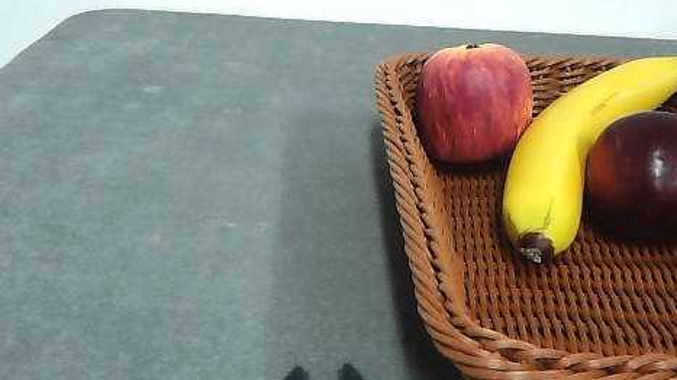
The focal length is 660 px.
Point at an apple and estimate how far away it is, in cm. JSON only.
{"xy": [473, 87], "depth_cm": 37.1}
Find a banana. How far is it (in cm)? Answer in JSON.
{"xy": [542, 190], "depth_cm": 32.6}
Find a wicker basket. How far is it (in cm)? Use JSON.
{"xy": [611, 341], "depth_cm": 29.1}
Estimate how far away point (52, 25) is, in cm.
71.0
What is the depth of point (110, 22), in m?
0.69
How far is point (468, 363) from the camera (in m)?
0.21
